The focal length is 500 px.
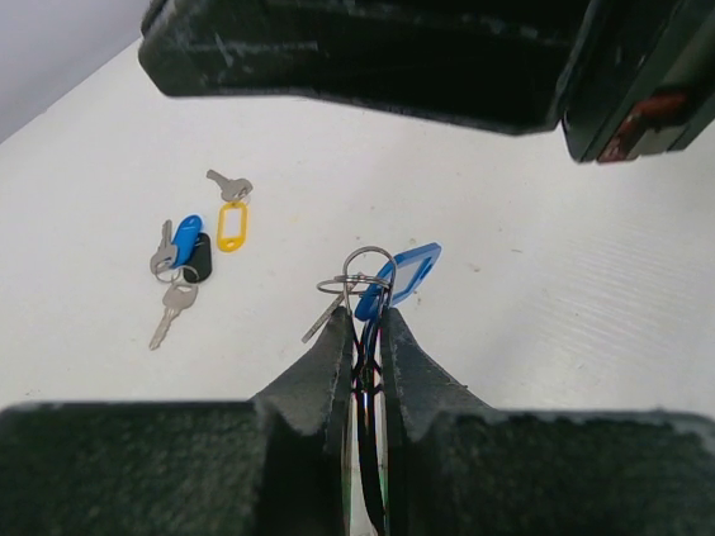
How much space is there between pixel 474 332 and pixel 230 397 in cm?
15.4

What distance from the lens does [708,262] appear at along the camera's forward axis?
29.1 cm

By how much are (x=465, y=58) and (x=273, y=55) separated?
3.6 cm

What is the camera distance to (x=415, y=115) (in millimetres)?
99

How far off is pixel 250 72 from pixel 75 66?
2.018 ft

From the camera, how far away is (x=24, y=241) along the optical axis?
42.9 centimetres

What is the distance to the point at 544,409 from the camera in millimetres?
263

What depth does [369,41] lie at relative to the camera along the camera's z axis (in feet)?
0.289

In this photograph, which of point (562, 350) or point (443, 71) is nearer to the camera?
point (443, 71)

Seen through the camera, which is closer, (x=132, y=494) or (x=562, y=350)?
(x=132, y=494)

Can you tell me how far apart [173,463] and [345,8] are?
0.075m

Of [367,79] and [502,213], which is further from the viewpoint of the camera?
[502,213]

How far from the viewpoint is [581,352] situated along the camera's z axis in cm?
27.7

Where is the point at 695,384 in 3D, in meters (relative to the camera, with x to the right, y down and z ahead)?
(0.178, 0.061, 0.254)

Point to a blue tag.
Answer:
(407, 273)

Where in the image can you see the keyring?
(368, 269)

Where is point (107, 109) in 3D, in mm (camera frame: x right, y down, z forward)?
(-265, -168, 527)

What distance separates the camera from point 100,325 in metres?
0.360

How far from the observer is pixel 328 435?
0.075 m
